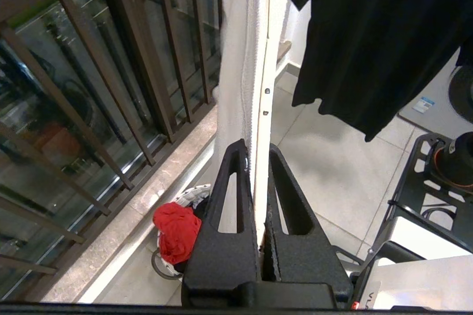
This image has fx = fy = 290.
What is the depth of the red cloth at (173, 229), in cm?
97.4
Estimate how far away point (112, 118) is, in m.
0.890
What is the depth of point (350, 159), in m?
1.491
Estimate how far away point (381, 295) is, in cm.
41.0
